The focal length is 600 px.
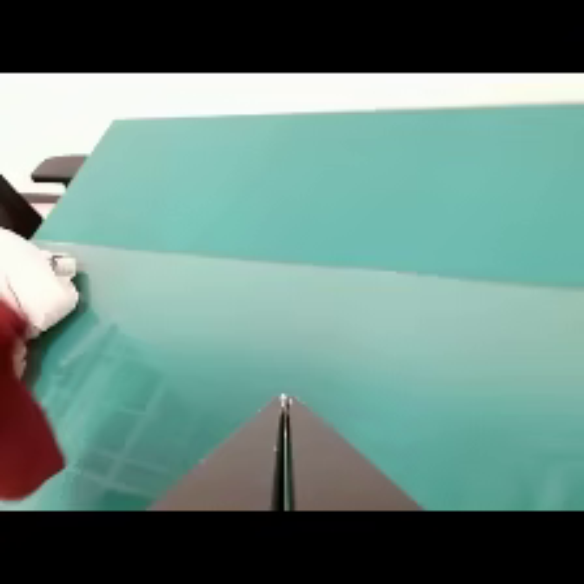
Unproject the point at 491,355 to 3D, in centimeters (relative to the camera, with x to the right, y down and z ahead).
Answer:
(25.3, 3.3, 63.5)

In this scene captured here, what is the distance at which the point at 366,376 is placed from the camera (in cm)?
67.3

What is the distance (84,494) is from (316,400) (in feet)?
0.977

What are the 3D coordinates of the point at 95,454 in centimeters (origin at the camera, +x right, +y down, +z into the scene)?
(-19.6, 16.2, 73.9)

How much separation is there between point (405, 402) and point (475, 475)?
4.09 inches

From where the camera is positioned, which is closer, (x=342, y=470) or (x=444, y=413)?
(x=342, y=470)

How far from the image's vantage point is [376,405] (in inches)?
25.49

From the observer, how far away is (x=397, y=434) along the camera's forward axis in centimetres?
62.1

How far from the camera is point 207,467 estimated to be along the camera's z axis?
12.1 cm

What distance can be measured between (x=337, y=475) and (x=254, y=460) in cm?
1.8

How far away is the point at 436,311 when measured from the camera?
0.691 meters

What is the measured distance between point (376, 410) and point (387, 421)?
1.7cm

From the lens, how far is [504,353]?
2.073ft

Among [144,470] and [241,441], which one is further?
[144,470]

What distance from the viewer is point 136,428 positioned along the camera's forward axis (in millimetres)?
742

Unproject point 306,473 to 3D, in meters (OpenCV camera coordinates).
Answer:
(0.011, 0.031, 0.125)

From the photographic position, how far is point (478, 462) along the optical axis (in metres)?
0.575

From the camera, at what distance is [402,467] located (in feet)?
1.963

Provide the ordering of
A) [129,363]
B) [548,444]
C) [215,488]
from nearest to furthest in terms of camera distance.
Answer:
[215,488], [548,444], [129,363]

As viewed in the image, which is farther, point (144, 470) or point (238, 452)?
point (144, 470)

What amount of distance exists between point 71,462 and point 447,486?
44.6cm

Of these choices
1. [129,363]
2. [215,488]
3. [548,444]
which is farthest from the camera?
[129,363]

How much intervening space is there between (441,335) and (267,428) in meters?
0.567
